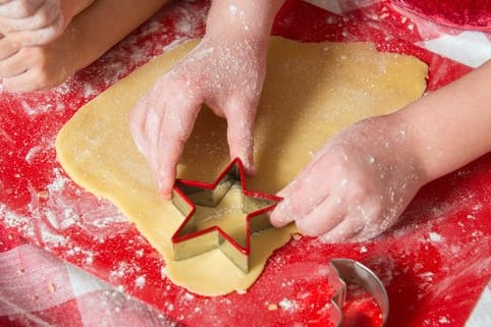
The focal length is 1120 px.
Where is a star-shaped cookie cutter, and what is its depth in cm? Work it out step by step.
Pixel: (215, 233)
Opposite edges: (172, 240), (275, 196)
Span in the image = √((275 - 172)² + (240 - 196)²) = 112 px
Physical span ≈ 7.3 cm
Distance = focal length · physical span / span in the image = 1120 · 7.3 / 112 = 73.0 cm
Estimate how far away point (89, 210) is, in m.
0.753
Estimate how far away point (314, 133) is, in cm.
78.5
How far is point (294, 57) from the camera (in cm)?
83.3
